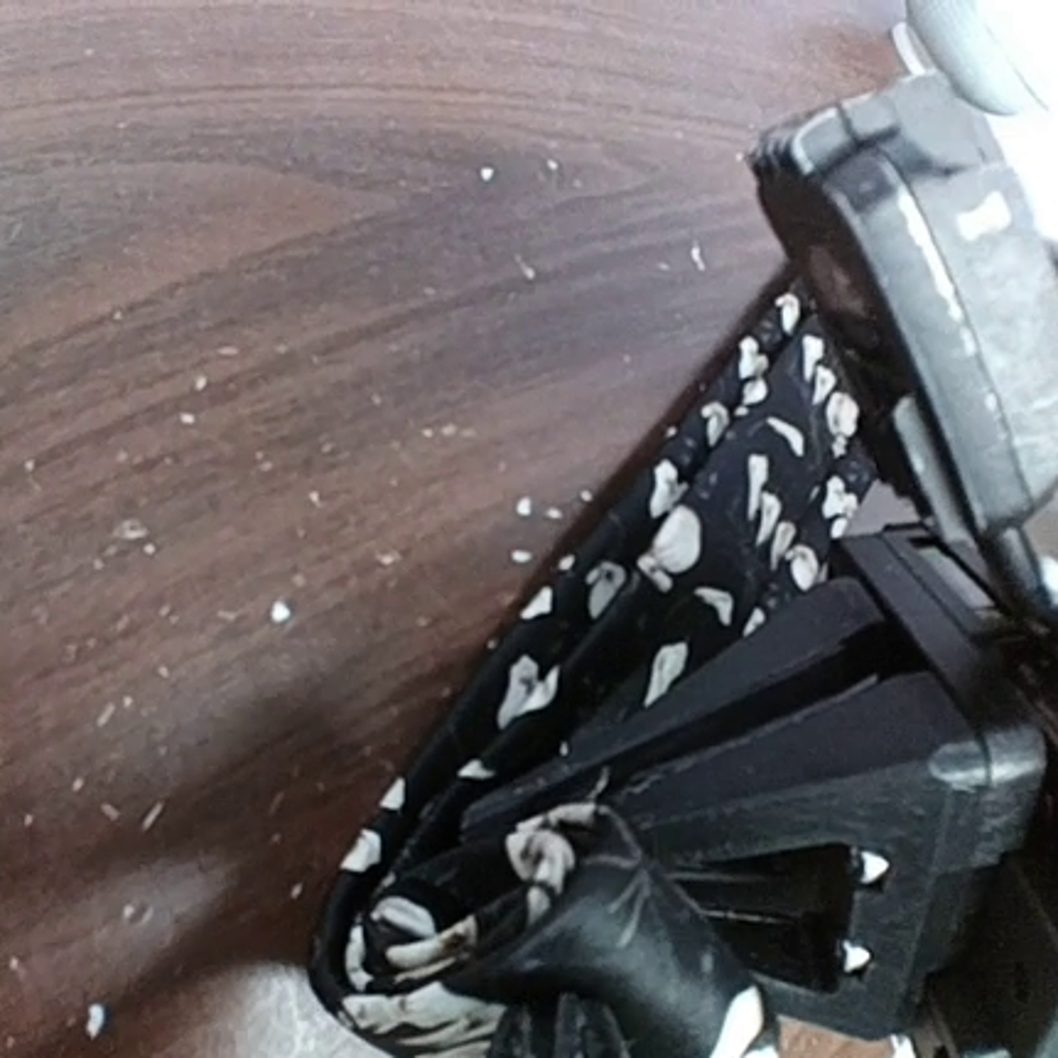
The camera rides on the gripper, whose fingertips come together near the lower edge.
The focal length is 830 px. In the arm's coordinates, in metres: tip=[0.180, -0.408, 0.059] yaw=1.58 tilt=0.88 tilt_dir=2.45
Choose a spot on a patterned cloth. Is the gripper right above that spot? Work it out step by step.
Patterned cloth: pixel (472, 948)
Where the gripper would land: (383, 960)
Offset right in the image ≈ -0.009 m, after correcting for the viewing angle (in raw pixels, the point is right of the landing spot)
Offset up in the image ≈ 0.011 m
Image right, in the arm's axes = (cos(yaw), sin(yaw)) = (cos(1.58), sin(1.58)) = (-0.009, 1.000)
Image up, in the arm's axes = (-sin(yaw), cos(yaw)) = (-1.000, -0.009)
Move = offset right × image right + offset up × image up = -0.009 × (-0.009, 1.000) + 0.011 × (-1.000, -0.009) = (-0.011, -0.009) m
Target = tip + move = (0.180, -0.408) + (-0.011, -0.009) = (0.169, -0.417) m
Length of the move = √((-0.011)² + (-0.009)²) = 0.014 m
Lined up (within 0.02 m)? 0.014 < 0.02, so yes
